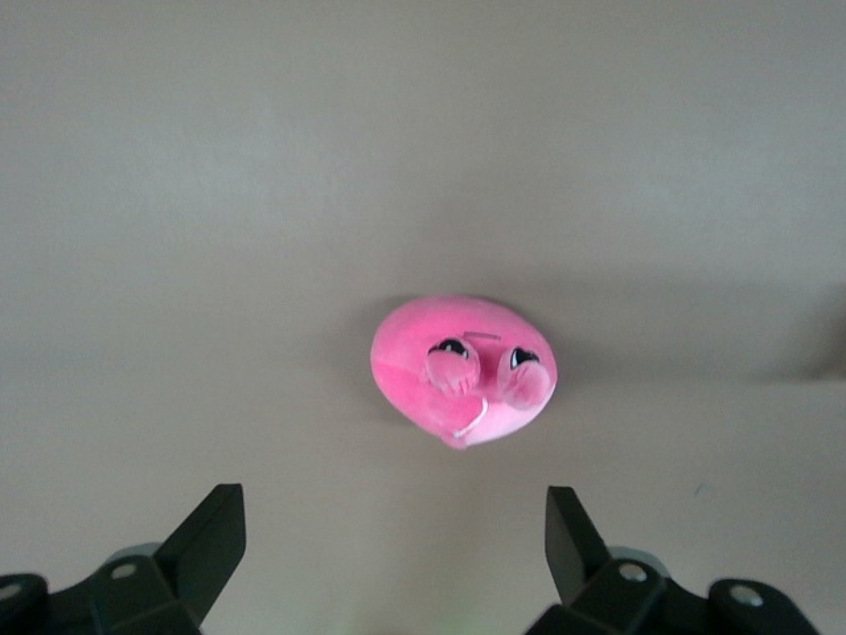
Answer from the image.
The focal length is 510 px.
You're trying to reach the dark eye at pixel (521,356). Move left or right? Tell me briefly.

Right.

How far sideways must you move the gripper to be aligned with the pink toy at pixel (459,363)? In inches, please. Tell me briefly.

Maybe 1.4 inches right.

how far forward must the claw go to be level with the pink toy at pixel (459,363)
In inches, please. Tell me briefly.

The pink toy at pixel (459,363): 9.9 inches.

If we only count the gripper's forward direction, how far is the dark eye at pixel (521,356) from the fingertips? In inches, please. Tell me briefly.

The dark eye at pixel (521,356): 10.9 inches.

